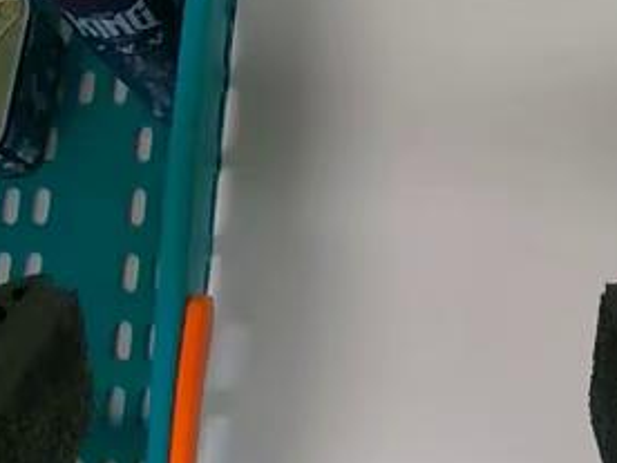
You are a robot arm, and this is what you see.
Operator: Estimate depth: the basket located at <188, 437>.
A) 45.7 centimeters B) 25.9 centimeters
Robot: B
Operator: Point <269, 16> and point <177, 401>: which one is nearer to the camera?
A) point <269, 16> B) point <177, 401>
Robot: B
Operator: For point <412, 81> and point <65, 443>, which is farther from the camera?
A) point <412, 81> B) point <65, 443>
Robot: A
